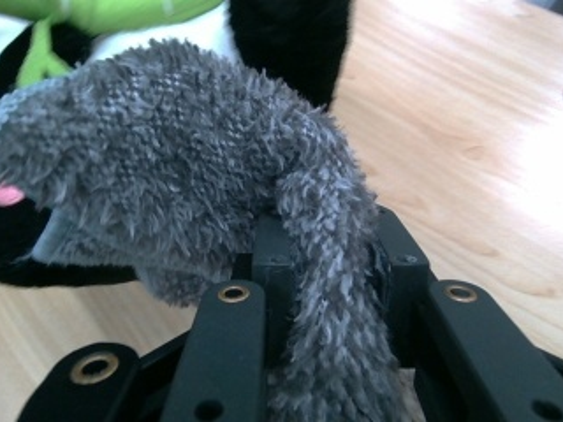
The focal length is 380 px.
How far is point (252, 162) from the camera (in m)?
0.096
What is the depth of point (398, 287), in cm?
7.6
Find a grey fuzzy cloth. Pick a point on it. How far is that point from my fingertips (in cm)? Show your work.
Where the fingertips would meet: pixel (323, 233), depth ~ 11.2 cm
Grey fuzzy cloth: pixel (160, 145), depth ~ 9.4 cm
Ahead = object depth - fingertip depth = 9.4 - 11.2 = -1.8 cm
Right of the fingertips ~ -4.1 cm
Down from the fingertips ~ -2.3 cm
Straight-line distance = sqrt(ahead**2 + right**2 + down**2) = sqrt((-1.8)**2 + (-4.1)**2 + (-2.3)**2) = 5.0 cm
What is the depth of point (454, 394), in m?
0.060
